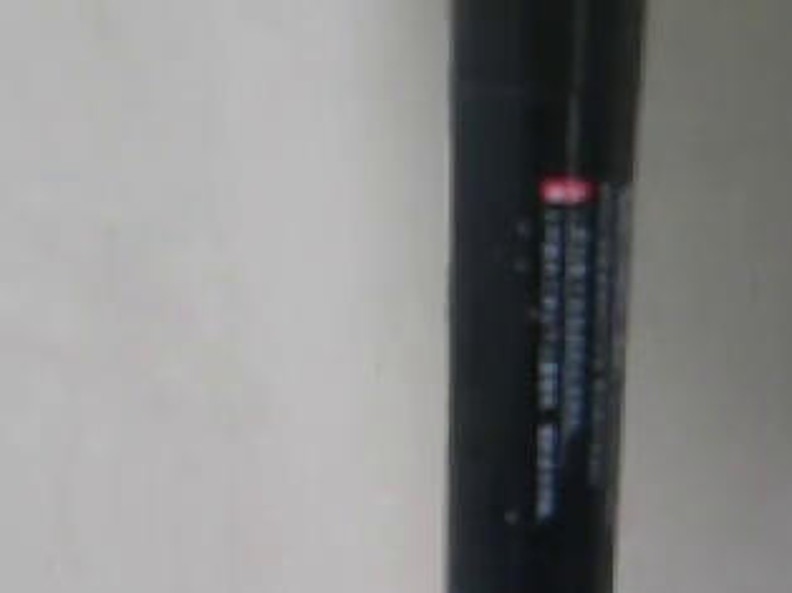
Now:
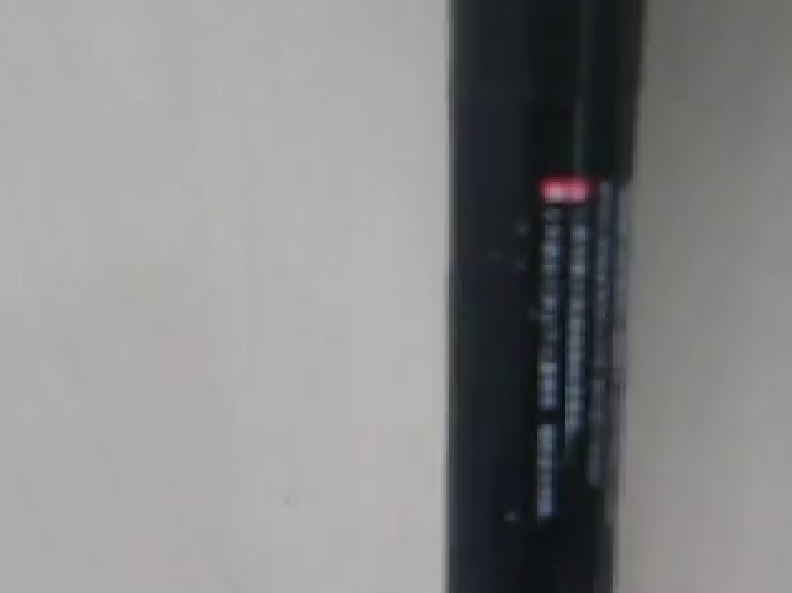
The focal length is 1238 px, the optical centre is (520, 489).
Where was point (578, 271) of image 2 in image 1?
moved
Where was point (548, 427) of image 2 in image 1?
moved
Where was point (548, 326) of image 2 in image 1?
moved
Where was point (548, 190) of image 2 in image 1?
moved
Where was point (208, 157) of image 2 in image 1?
out of view
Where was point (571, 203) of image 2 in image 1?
moved
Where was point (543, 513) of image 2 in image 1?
moved
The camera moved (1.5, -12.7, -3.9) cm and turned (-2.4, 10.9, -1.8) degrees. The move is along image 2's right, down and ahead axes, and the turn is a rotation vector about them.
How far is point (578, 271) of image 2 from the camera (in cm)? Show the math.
Same point in image 1: it moved, so can't triangulate
Depth by eye: about 8.5 cm
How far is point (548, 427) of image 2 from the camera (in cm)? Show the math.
Same point in image 1: it moved, so can't triangulate
Depth by eye: about 8.7 cm
